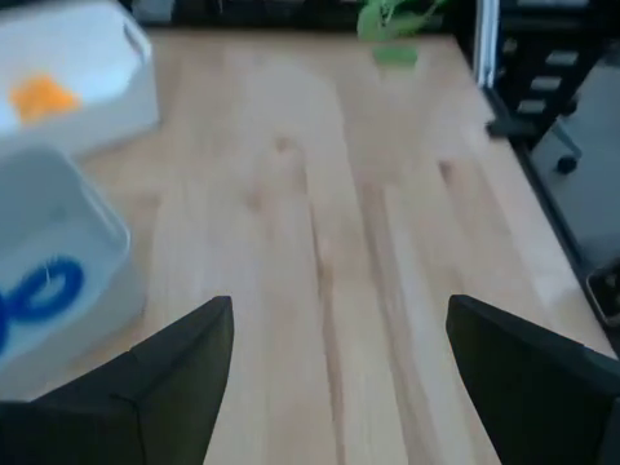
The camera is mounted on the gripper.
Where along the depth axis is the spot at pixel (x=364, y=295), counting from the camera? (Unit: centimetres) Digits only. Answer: 34.9
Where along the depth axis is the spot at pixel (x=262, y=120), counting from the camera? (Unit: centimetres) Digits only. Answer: 46.8
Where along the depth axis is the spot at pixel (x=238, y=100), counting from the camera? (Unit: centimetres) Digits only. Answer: 48.5
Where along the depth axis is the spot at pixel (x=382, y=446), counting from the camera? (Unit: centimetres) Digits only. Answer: 28.2
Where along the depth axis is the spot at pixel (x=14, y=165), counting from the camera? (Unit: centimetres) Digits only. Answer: 30.3
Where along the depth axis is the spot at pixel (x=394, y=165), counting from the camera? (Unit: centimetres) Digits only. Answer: 44.1
